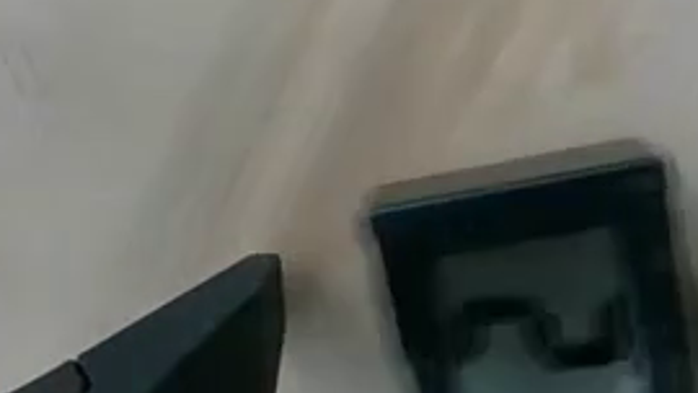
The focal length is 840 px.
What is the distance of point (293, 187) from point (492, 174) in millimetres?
25

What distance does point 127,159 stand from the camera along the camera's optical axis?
108 mm

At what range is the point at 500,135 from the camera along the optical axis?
101 millimetres

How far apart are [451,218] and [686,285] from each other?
0.105 feet

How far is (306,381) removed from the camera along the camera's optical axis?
0.364ft

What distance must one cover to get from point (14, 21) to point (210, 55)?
0.082ft

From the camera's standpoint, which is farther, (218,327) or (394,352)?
(394,352)

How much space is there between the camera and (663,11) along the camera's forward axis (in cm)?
9.5

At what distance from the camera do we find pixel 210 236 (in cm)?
10.9

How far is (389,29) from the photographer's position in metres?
0.100

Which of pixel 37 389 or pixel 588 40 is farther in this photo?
pixel 588 40

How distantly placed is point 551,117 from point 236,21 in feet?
0.131

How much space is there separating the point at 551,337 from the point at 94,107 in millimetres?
63

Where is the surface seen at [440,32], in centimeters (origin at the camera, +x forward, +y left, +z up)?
(9.9, -1.1, 2.0)

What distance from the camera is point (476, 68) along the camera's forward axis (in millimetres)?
100

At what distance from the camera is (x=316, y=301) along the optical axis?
4.27 inches

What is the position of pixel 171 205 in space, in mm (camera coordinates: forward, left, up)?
(109, 22, -1)

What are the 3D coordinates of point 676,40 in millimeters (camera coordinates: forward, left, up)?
(95, -39, 19)

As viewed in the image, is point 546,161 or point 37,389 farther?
point 546,161

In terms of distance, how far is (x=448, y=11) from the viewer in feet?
0.324

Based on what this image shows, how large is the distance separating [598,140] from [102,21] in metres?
0.062
